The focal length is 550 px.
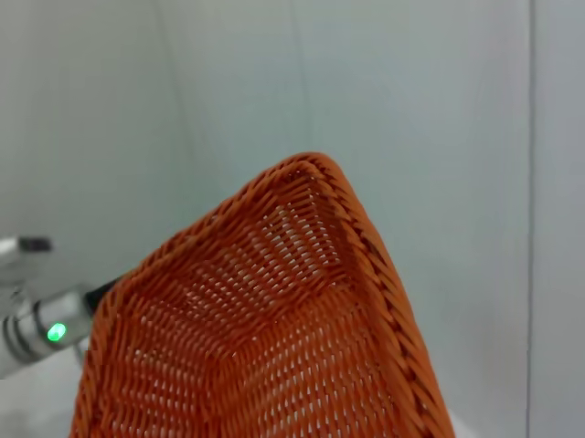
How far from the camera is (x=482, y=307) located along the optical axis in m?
0.464

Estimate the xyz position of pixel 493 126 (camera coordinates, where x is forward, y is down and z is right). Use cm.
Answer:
(38.9, -6.6, 13.6)

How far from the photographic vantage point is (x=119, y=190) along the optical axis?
3.306ft

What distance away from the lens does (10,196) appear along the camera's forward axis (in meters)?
0.921

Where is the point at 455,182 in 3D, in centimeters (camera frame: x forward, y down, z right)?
(44.5, -3.1, 12.6)

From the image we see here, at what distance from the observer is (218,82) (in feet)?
3.051

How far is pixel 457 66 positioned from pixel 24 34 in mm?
730

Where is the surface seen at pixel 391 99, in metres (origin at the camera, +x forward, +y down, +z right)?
(0.492, -0.108, 0.082)

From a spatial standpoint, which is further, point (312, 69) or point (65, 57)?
point (65, 57)

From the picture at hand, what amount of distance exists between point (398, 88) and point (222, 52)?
454 millimetres

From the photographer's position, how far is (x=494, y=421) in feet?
1.626

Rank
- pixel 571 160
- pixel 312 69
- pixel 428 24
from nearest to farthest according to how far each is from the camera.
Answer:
pixel 571 160
pixel 428 24
pixel 312 69

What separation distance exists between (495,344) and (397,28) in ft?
0.894

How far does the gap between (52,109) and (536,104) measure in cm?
79.6

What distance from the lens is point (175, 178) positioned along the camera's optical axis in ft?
3.463

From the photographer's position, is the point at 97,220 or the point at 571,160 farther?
the point at 97,220

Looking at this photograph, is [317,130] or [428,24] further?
[317,130]

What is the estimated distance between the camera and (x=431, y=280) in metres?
0.523

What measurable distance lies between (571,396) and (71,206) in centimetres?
84.0

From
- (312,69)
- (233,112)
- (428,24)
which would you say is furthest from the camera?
(233,112)

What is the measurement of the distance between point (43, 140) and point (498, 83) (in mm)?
780

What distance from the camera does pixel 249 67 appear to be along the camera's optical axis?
774mm

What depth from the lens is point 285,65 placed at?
67.2 cm
